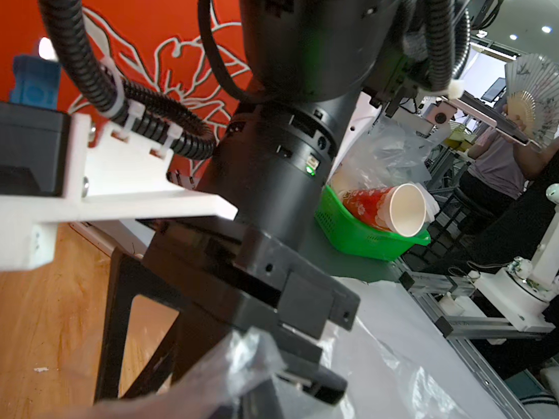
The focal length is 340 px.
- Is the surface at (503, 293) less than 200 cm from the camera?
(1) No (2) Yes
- (2) Yes
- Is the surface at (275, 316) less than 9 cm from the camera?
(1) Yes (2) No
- (2) No
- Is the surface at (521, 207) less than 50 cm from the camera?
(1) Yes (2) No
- (2) No
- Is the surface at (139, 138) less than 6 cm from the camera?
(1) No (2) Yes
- (1) No
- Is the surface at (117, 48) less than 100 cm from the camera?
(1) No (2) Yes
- (2) Yes
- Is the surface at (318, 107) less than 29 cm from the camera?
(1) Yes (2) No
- (1) Yes
